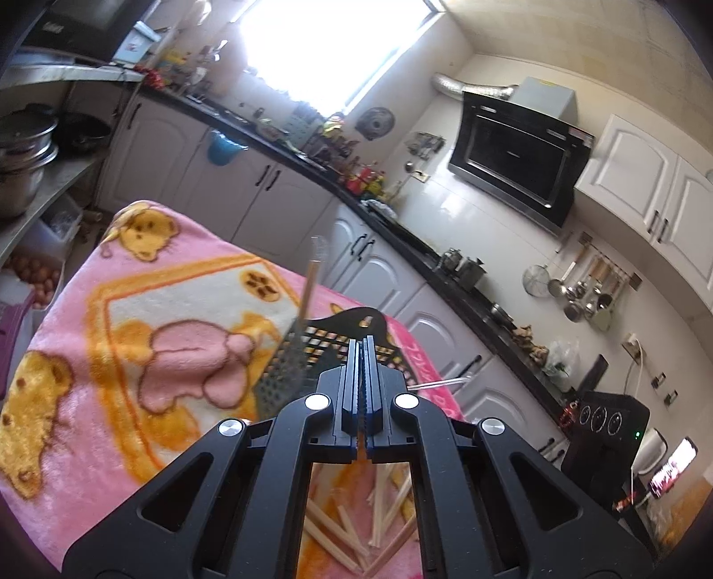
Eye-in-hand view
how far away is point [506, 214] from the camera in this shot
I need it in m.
Depth: 1.40 meters.
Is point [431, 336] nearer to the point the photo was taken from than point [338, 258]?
yep
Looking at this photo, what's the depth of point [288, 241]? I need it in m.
1.61 meters or so.
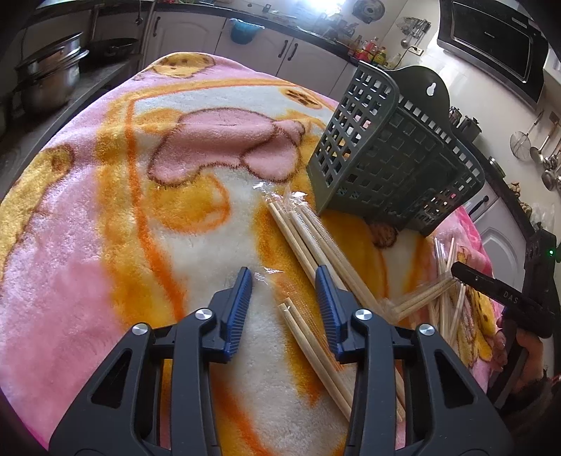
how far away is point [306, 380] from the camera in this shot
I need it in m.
Depth: 0.09 meters.
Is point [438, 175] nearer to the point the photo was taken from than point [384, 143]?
nope
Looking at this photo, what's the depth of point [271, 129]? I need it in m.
0.21 meters or so.
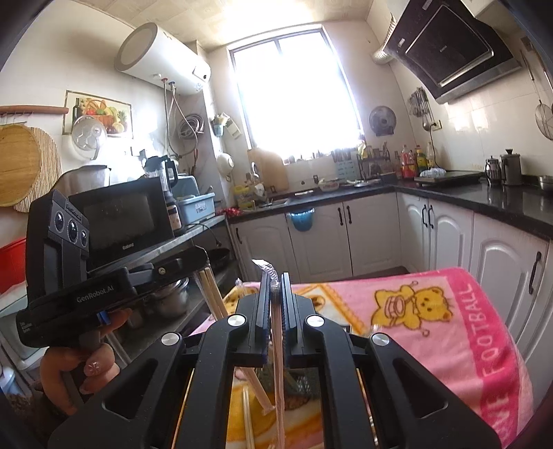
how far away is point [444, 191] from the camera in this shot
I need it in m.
Depth: 0.73 meters.
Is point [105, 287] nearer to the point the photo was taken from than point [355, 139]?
yep
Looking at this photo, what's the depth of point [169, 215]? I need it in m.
0.97 meters or so.
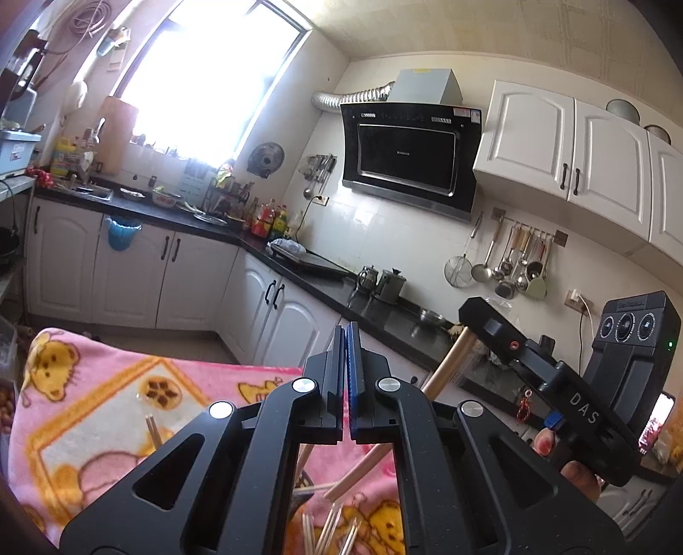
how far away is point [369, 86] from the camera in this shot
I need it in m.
Depth: 1.82 meters.
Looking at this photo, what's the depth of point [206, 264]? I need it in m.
1.34 meters or so.
